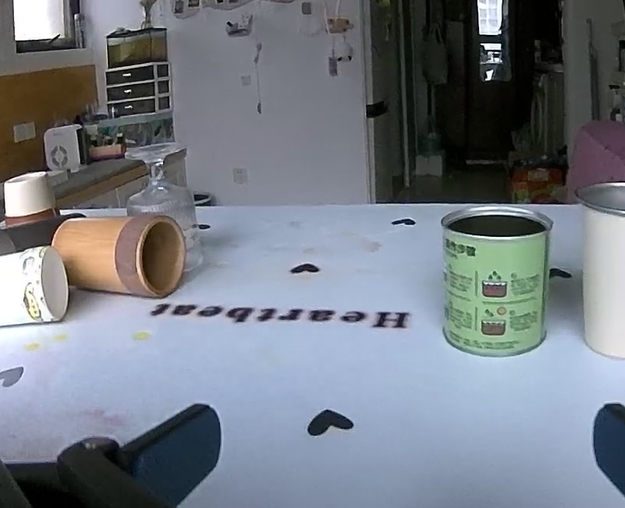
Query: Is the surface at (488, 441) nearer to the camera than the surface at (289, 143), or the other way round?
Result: It looks like the surface at (488, 441) is nearer.
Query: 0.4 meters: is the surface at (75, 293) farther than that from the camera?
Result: Yes.
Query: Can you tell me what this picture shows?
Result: A robot gripper's open jaws face a white table with a green tin, a cream-colored container, a clear glass vessel and several cups, with a household room in the background.
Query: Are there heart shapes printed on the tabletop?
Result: Yes, there are.
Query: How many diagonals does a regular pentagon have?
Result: A regular pentagon has five diagonals.
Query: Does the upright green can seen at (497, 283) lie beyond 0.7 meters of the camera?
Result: No.
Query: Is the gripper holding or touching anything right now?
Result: No, its jaws are open and empty.
